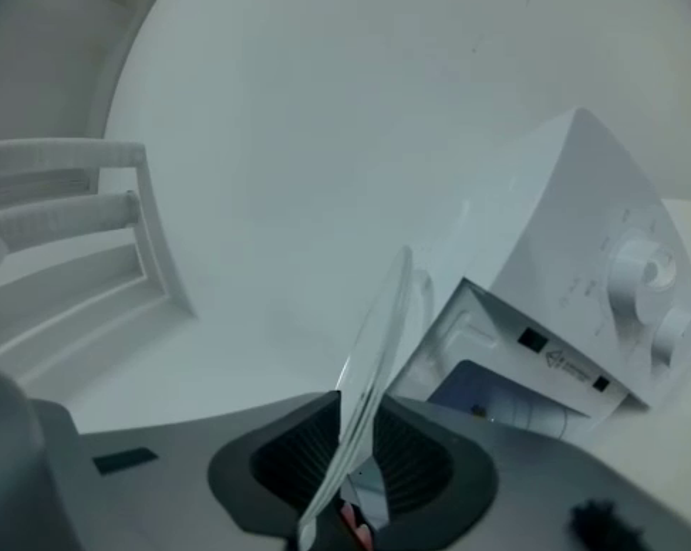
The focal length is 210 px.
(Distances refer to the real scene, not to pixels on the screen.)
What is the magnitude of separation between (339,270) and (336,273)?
10 millimetres

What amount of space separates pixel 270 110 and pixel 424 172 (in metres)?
0.387

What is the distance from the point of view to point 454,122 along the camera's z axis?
31.3 cm

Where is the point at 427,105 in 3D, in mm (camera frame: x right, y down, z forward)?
(144, -314, 321)

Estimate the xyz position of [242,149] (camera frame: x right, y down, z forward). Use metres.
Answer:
(-0.263, -0.319, 0.480)

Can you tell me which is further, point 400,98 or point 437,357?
point 400,98

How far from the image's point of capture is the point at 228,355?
2.099 feet

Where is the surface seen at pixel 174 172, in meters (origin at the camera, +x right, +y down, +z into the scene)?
(-0.555, -0.336, 0.564)

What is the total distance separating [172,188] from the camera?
581 millimetres

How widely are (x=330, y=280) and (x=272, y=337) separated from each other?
0.887 ft

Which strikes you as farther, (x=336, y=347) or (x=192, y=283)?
(x=192, y=283)

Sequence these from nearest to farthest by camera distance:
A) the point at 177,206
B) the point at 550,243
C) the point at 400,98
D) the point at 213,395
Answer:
the point at 550,243 → the point at 400,98 → the point at 213,395 → the point at 177,206

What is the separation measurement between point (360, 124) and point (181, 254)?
2.228 feet

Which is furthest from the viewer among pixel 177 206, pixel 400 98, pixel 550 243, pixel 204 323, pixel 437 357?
pixel 204 323

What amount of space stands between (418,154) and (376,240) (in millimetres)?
192

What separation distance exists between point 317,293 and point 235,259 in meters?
0.263

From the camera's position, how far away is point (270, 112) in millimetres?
434

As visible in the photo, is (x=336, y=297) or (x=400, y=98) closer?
(x=400, y=98)

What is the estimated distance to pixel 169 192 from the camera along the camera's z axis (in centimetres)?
58.9

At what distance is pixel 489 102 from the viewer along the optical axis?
0.783 feet

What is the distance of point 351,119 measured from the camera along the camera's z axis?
39.0cm

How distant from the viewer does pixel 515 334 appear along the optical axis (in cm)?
10.3

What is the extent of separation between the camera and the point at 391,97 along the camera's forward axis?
0.342 metres
